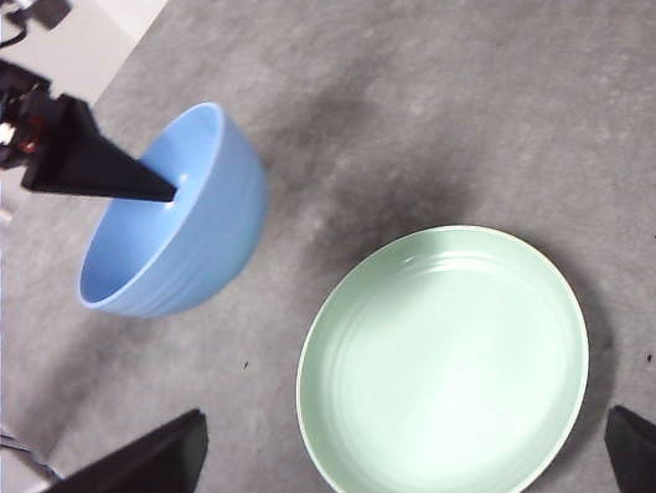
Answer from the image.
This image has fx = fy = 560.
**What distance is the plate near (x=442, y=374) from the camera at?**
I'd say 37.3 centimetres.

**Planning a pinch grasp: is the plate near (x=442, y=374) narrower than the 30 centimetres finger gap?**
Yes

